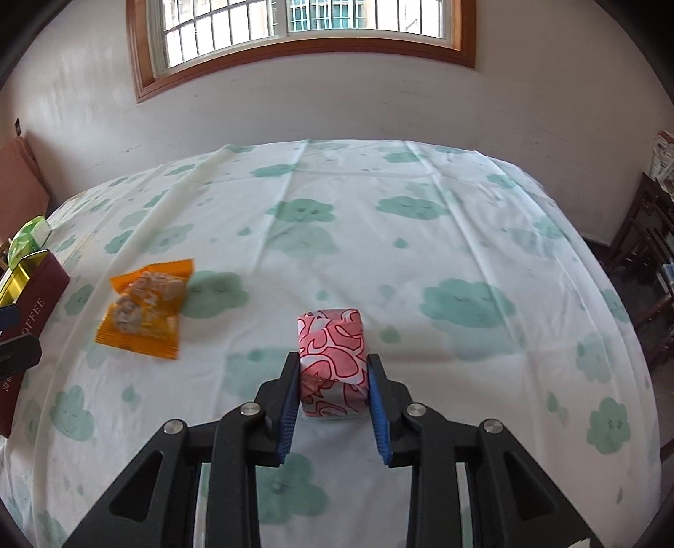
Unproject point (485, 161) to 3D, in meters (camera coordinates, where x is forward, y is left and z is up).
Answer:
(0.347, -0.264, 0.224)

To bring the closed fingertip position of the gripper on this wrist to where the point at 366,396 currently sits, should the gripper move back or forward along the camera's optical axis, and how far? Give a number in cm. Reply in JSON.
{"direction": "back", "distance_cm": 2.8}

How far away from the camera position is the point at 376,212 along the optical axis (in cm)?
23.2

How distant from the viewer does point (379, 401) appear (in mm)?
84

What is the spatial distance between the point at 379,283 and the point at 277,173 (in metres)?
0.222

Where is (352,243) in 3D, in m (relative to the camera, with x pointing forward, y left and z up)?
(0.201, -0.016, 0.038)

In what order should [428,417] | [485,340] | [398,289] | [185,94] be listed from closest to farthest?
[428,417] → [485,340] → [398,289] → [185,94]

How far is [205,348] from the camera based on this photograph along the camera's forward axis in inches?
5.62

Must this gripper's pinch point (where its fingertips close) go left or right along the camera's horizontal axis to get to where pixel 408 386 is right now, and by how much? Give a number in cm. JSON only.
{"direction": "right", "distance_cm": 3.9}

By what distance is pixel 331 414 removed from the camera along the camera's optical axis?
105 mm

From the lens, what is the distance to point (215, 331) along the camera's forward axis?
0.150 m

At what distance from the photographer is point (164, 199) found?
26.6 cm

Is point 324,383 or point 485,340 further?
point 485,340

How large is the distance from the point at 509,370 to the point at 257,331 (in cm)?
15.5

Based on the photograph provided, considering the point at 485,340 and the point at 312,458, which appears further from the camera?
the point at 485,340

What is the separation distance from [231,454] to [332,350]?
6.3cm

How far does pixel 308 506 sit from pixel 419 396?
0.254ft

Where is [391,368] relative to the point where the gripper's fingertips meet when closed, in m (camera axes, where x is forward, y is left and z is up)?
(0.002, -0.030, -0.004)

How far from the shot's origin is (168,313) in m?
0.147

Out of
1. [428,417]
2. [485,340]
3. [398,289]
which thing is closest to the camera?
[428,417]

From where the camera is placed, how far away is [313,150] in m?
0.362

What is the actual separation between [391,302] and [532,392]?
109 millimetres

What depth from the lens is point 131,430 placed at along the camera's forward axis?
10.3 cm

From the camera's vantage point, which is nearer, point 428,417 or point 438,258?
point 428,417

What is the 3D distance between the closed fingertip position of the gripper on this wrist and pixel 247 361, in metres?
0.050

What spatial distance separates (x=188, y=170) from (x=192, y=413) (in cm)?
41.5

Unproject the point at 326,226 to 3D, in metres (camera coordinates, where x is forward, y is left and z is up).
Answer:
(0.218, 0.005, 0.056)
